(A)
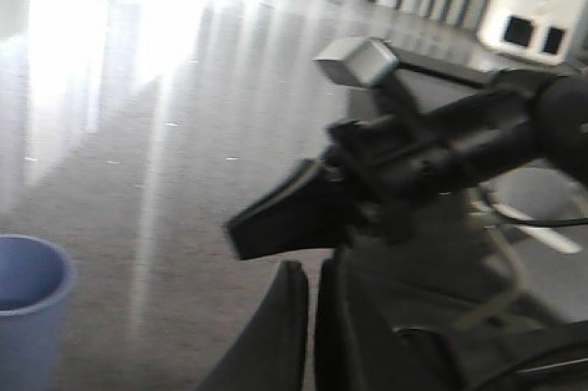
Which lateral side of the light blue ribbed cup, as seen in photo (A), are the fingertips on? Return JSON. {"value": "right"}
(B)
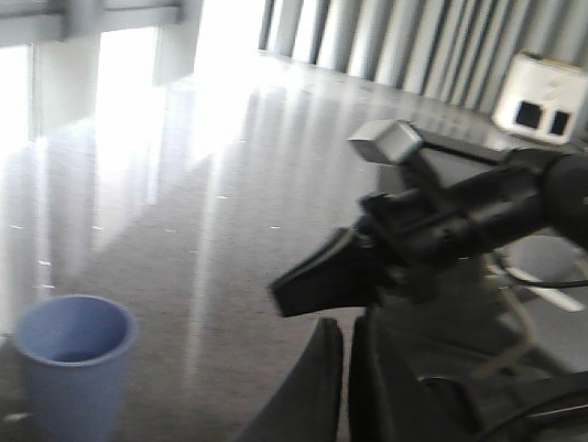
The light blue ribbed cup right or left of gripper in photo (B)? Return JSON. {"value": "left"}
